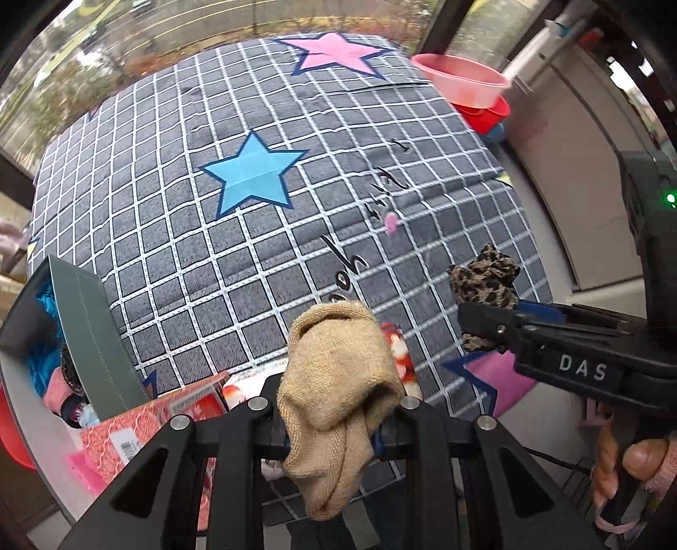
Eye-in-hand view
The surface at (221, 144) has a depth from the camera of 27.9 cm.
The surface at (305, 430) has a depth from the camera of 7.0 cm.
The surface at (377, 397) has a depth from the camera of 7.4 cm.
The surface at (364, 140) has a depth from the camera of 30.7 cm.
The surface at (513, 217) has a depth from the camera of 32.0 cm.
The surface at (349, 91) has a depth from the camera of 32.1 cm.
